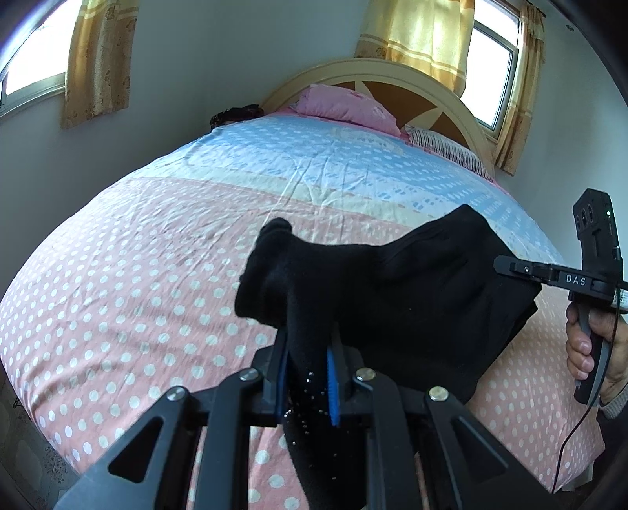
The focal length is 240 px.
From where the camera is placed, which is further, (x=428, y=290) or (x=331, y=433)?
(x=428, y=290)

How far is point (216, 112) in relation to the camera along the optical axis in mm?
1587

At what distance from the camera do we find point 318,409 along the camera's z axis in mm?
89

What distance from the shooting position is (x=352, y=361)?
0.292 feet

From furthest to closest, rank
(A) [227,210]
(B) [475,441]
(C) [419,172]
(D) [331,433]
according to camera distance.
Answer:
(C) [419,172] → (A) [227,210] → (D) [331,433] → (B) [475,441]

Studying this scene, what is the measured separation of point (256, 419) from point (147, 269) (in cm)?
21.3

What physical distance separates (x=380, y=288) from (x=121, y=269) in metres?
0.25

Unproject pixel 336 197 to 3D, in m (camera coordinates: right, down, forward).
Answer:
(0.051, -0.122, 0.402)

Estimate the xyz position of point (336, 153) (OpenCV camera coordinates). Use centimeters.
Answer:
(8.2, -32.3, 62.5)

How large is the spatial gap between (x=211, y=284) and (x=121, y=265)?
0.370 feet

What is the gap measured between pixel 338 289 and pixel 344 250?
3.3 cm

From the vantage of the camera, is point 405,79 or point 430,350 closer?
point 430,350

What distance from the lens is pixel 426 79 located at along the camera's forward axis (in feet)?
3.82

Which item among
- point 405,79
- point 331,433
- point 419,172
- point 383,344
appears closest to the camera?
point 331,433

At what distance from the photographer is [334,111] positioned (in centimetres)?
112.6

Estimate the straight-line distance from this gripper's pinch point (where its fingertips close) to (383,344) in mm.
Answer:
50

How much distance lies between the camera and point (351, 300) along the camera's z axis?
0.14 meters

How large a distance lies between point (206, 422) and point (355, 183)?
0.48 m

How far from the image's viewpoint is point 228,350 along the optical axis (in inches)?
6.78

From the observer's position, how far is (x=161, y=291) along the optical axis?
0.20 meters

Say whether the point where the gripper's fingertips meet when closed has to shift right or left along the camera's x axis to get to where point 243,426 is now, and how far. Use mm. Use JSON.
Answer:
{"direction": "left", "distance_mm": 18}

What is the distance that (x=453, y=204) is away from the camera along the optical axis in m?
0.53

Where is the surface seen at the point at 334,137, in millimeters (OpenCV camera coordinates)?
(102, -492, 809)

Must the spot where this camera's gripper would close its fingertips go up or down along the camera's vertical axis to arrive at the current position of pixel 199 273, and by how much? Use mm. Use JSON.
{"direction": "up", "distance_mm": 29}

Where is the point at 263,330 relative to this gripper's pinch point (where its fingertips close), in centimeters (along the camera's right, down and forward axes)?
(-3.5, 1.7, 6.1)

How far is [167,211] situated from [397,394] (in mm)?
339

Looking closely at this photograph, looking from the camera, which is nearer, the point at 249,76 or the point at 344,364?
the point at 344,364
